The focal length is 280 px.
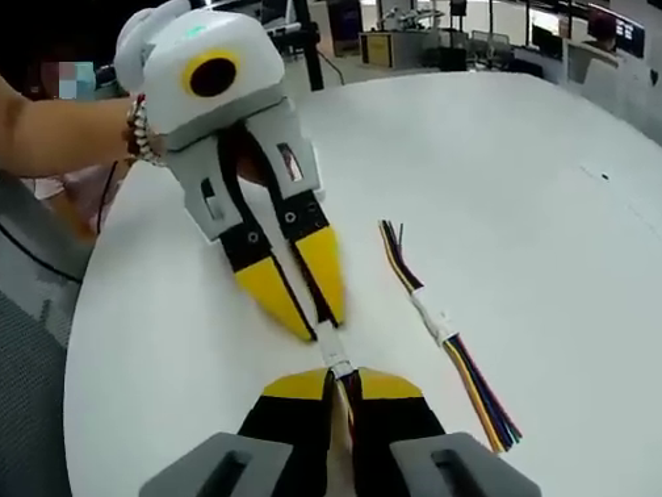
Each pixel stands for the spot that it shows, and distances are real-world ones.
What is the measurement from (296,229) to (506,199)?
178mm

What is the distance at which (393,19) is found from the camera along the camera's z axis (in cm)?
383.7

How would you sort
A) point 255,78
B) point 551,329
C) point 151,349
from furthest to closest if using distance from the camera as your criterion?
point 151,349
point 551,329
point 255,78

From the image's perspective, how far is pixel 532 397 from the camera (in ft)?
0.313

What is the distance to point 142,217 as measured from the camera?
27.0cm

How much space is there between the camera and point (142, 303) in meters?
0.178

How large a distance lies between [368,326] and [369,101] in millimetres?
398

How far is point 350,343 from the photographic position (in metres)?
0.138

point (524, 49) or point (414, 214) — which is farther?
point (524, 49)

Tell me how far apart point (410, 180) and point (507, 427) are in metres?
0.202

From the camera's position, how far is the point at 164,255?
213mm

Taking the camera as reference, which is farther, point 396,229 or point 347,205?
point 347,205

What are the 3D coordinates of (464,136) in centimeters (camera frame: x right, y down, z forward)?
(16.0, -13.6, 28.8)

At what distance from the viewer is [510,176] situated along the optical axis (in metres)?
0.221

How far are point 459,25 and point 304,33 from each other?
5283 millimetres

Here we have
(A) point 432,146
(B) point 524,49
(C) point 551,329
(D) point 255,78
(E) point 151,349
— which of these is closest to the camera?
(D) point 255,78

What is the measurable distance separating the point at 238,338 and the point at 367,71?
194.04 inches

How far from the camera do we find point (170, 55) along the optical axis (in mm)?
69

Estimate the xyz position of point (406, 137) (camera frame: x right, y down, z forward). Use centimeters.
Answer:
(8.7, -12.9, 29.7)

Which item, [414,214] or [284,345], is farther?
[414,214]

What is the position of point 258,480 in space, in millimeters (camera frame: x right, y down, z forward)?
(-17, 53, 46)

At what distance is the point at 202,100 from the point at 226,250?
0.076 m

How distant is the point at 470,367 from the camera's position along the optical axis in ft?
0.377
